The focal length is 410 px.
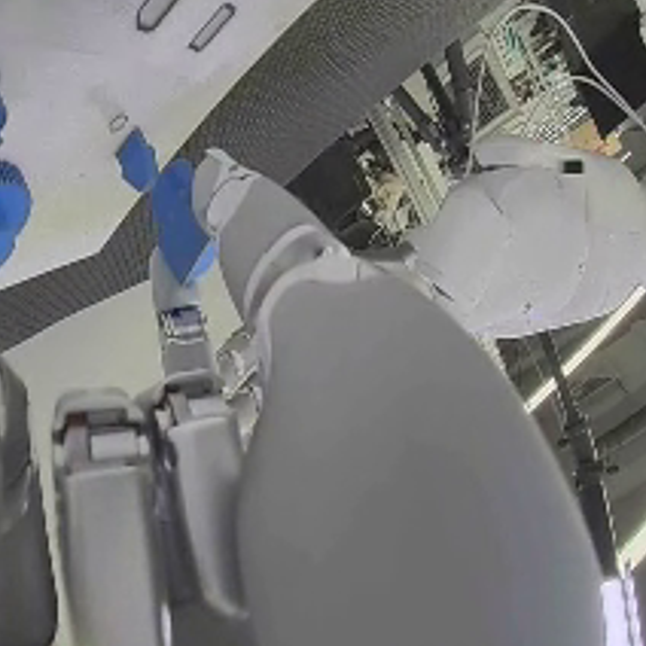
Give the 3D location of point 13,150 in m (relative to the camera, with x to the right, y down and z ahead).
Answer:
(-0.129, -0.061, 0.139)

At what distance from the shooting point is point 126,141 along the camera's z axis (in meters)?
0.206

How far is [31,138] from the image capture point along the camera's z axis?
5.64 inches

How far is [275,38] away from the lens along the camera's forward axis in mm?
230

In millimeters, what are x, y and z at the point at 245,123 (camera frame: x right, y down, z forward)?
(-64, -136, 331)

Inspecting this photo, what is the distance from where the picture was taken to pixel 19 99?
12.0 cm

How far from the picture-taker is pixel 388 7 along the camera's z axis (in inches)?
11.95

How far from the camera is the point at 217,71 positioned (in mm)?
215

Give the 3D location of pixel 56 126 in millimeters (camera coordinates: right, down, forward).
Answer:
(-116, -71, 151)

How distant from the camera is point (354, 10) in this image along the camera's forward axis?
0.273 m

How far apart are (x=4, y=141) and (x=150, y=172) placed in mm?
85

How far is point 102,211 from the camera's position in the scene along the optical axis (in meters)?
0.260

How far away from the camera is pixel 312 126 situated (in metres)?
0.477
